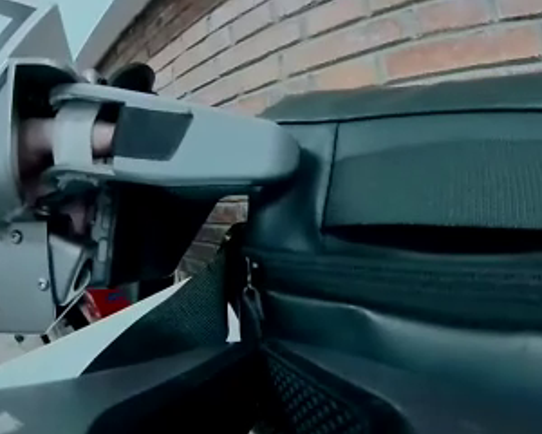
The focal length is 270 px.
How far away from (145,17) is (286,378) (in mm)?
1009

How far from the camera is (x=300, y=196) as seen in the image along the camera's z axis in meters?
0.126

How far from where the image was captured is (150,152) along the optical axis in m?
0.093

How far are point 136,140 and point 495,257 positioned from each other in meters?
0.144

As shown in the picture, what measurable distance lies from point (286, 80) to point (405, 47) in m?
0.221

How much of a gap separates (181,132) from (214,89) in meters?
0.580

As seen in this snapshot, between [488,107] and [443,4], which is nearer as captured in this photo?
[488,107]

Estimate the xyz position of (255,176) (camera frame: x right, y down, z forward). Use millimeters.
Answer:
(-6, -17, 109)

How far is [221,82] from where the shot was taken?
578mm

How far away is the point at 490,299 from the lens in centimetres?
8.8

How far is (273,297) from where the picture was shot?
0.414 ft

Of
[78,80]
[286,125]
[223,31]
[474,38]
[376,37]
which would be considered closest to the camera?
[78,80]

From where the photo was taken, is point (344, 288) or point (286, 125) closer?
point (344, 288)

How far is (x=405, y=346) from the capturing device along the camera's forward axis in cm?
10.3

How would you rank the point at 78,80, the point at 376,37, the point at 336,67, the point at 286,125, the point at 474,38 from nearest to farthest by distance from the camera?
1. the point at 78,80
2. the point at 286,125
3. the point at 474,38
4. the point at 376,37
5. the point at 336,67

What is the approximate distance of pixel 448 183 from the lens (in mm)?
99

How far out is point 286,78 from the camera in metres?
0.478

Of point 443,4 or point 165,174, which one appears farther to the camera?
point 443,4

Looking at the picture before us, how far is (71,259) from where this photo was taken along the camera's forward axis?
0.103 metres

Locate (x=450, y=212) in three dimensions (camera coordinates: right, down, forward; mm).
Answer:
(72, -1, 98)

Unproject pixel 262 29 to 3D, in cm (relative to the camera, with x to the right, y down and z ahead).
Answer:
(-1.5, -37.4, 47.7)

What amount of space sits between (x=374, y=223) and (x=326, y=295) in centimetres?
3.8

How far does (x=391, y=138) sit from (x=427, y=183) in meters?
0.026
